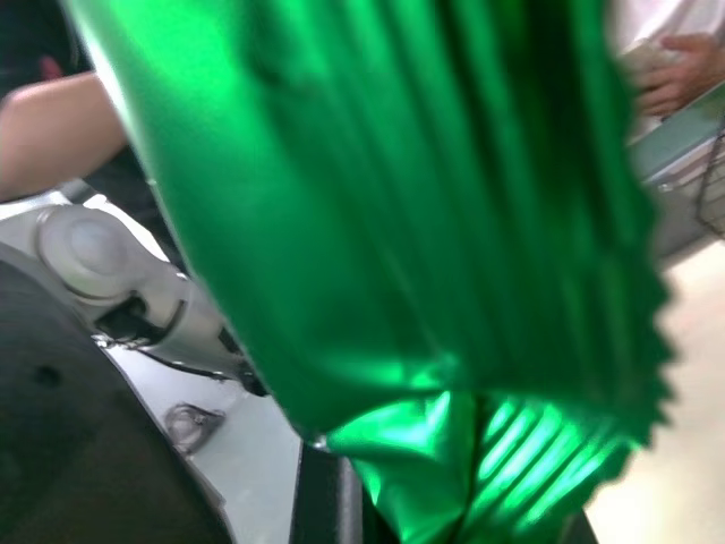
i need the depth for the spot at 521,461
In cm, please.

about 6.8cm

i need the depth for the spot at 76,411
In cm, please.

about 21.4cm

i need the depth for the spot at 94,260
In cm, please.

about 28.7cm

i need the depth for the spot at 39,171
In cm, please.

about 45.4cm

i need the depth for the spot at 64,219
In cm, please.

about 28.2cm

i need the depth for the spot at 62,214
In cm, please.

about 28.3cm

